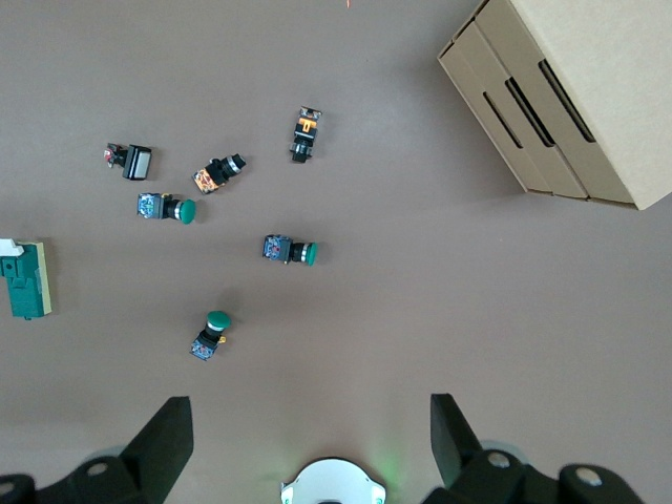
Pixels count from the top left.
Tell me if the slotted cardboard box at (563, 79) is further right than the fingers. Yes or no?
Yes.

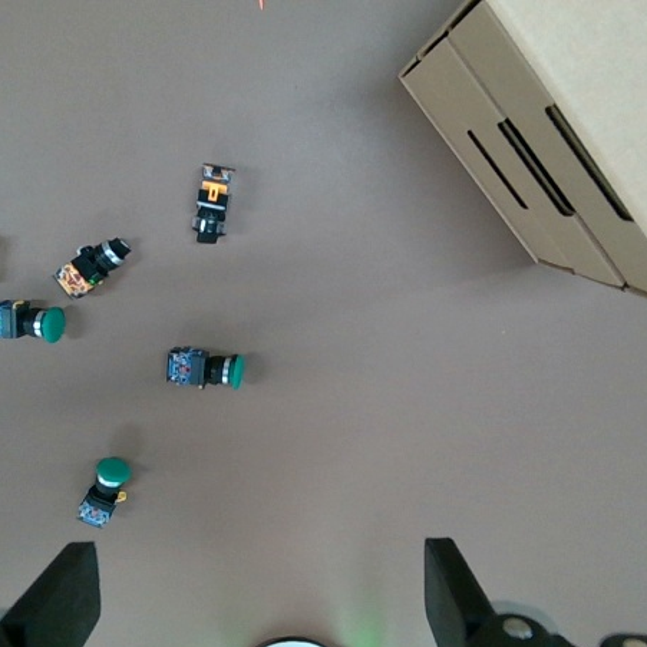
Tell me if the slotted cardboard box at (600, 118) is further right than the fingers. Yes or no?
Yes.

